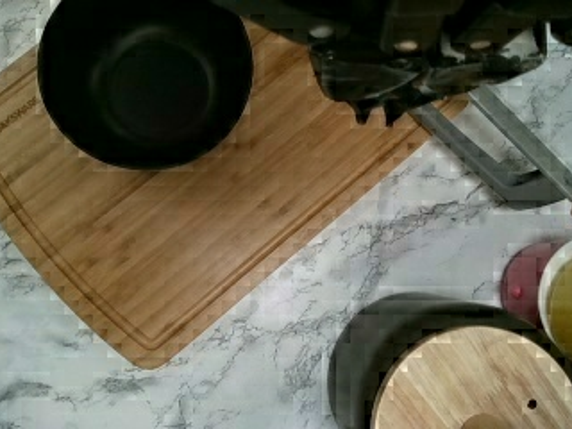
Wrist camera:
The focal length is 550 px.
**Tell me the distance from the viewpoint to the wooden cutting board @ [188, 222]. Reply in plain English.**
The range from the camera to the wooden cutting board @ [188, 222] is 491 mm.

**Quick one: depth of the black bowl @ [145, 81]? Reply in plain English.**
The black bowl @ [145, 81] has a depth from the camera of 492 mm.

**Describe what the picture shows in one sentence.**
A round black bowl or pan sits on a wooden cutting board on a marble-patterned surface, with a round wooden lid at the lower right, colored round items at the right edge and part of a dark gripper at the top.

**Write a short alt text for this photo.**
A robot's wrist camera looks down at kitchenware on a marble-patterned surface.

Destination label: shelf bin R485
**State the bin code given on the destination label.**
The bin code is R485.

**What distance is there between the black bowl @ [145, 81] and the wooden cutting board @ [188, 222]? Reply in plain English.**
The segment joining the black bowl @ [145, 81] and the wooden cutting board @ [188, 222] has a length of 132 mm.

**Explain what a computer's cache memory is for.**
Cache memory keeps frequently used data close to the processor so it can be reached faster than from main memory.

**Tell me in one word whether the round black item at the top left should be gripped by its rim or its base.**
Rim

